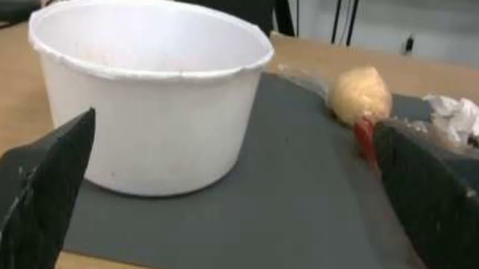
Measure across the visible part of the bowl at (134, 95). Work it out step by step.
Real span ≈ 17.7 cm
Opposite edges: (45, 89), (253, 104)
Span in pixels = sqrt((253 - 45)^2 + (104 - 89)^2) = 209 px
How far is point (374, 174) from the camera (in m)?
0.382
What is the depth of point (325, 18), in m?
2.988
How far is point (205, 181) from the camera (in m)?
0.324
